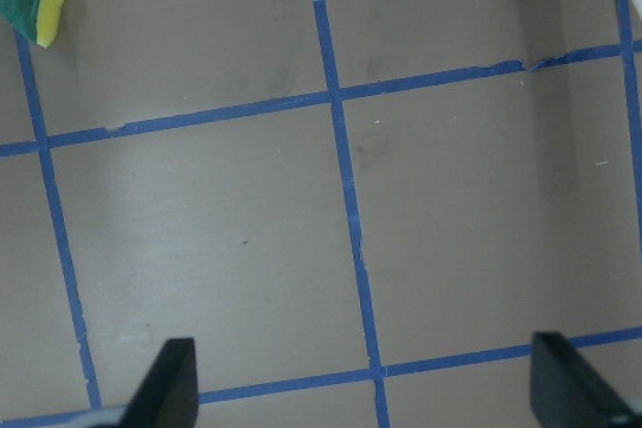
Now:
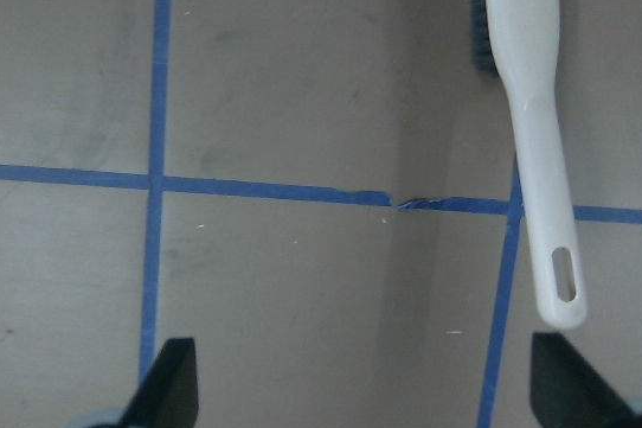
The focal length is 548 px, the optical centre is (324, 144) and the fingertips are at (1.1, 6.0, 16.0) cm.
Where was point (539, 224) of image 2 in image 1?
out of view
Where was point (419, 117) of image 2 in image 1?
out of view
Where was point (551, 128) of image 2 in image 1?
out of view
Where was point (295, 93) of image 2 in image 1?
out of view
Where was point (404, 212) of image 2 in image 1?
[537, 72]
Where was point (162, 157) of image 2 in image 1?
[336, 73]
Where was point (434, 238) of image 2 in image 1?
[566, 88]
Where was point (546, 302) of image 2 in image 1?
out of view
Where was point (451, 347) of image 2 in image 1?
[603, 176]
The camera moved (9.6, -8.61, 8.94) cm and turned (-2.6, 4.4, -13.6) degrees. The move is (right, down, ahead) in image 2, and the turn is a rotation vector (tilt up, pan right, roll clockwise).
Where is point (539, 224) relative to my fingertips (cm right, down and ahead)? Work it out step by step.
Same point in image 1: out of view, so can't triangulate
Depth by eye ≈ 28.9 cm
Right of the camera = (x - centre x) · depth / focal length = (539 - 324) · 28.9 / 548 = 11.3 cm
Down from the camera = (y - centre y) · depth / focal length = (224 - 144) · 28.9 / 548 = 4.2 cm
Offset = (right, down, depth) - fingertips = (11.3, 4.2, 28.9) - (1.1, 6.0, 16.0) = (10.2, -1.8, 12.9) cm
Between the fingers? no
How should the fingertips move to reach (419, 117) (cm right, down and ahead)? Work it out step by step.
Same point in image 1: out of view, so can't triangulate
Depth by eye ≈ 35.5 cm
Right of the camera = (x - centre x) · depth / focal length = (419 - 324) · 35.5 / 548 = 6.2 cm
Down from the camera = (y - centre y) · depth / focal length = (117 - 144) · 35.5 / 548 = -1.7 cm
Offset = (right, down, depth) - fingertips = (6.2, -1.7, 35.5) - (1.1, 6.0, 16.0) = (5.1, -7.7, 19.5) cm
Between the fingers? no
